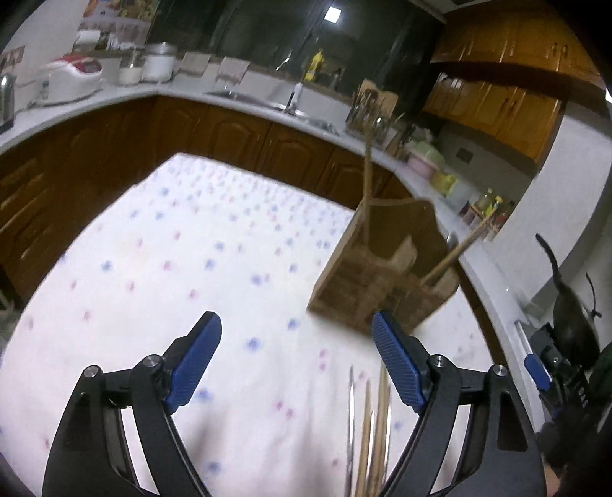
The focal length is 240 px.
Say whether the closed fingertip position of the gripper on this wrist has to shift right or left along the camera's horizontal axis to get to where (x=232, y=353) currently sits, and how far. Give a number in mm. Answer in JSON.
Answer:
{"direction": "left", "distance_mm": 64}

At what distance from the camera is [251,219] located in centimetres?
40.3

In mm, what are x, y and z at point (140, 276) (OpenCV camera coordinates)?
(-182, 30, 235)

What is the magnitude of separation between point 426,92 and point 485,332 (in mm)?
1886

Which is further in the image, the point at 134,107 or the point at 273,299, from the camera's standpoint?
the point at 134,107

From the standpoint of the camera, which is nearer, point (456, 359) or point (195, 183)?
point (456, 359)

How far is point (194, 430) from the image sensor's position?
0.147 m

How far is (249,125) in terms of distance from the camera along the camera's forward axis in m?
1.084

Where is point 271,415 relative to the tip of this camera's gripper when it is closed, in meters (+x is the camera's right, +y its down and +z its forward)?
(-0.022, 0.121, 0.054)

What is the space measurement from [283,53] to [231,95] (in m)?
0.562

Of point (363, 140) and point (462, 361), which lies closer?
point (462, 361)

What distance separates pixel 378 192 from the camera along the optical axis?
49.76 inches

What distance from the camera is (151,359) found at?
0.068 metres

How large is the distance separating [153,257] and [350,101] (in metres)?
1.662

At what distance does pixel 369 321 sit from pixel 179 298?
23.4 centimetres

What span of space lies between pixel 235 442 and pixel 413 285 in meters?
0.239

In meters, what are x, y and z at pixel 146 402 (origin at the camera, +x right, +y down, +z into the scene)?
(-0.045, 0.046, 0.050)

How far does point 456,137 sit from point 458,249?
69.49 inches

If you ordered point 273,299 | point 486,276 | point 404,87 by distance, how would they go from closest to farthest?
point 273,299, point 486,276, point 404,87

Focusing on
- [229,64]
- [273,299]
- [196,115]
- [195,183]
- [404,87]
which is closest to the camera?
[273,299]

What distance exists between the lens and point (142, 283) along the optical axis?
23.1 cm

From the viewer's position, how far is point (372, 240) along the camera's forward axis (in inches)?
11.17

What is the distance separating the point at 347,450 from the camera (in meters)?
0.173

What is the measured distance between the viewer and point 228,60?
121.6cm

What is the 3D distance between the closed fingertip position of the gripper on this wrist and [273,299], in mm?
167

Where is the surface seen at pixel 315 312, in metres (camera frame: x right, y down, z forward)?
(0.028, 0.080, 0.304)

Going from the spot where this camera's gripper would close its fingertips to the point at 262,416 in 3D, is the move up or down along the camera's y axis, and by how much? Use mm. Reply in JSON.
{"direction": "down", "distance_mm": 120}
